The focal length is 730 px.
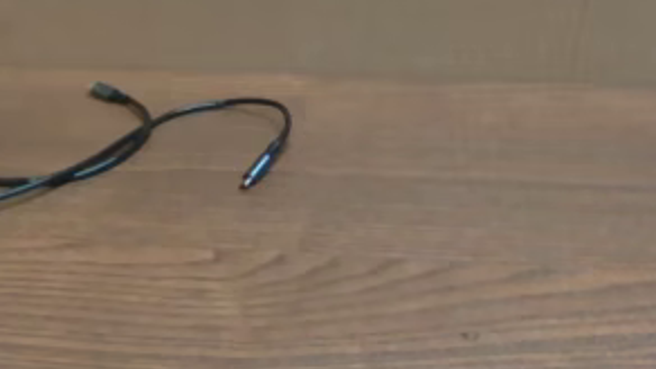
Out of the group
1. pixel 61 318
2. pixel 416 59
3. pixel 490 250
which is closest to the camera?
pixel 61 318

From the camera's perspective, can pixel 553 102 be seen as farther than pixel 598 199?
Yes

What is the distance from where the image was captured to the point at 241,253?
0.408 meters

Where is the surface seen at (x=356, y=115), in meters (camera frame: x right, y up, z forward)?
(0.021, 0.053, 0.558)

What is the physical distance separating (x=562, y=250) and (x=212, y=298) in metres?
0.195

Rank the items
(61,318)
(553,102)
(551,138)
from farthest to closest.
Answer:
(553,102) → (551,138) → (61,318)

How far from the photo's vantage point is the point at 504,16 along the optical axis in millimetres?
592

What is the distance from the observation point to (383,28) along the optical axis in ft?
1.980

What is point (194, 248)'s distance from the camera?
41.1 centimetres

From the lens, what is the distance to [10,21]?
0.625m

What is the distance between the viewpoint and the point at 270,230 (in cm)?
42.7

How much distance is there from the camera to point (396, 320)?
36.3 cm

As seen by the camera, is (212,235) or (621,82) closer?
(212,235)

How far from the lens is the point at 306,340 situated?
35.0 centimetres

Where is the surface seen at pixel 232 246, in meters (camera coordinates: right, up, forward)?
(-0.054, -0.035, 0.414)

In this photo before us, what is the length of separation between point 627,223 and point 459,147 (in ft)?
0.414

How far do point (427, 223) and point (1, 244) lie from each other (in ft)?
0.814

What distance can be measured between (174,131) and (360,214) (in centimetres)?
17.2

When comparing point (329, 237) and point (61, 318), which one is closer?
point (61, 318)

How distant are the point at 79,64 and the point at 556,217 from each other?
0.429 m

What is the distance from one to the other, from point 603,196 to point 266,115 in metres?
0.247

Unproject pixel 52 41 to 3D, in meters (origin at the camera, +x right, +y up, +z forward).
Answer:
(-0.242, 0.126, 0.631)

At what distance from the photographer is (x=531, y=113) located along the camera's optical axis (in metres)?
0.562
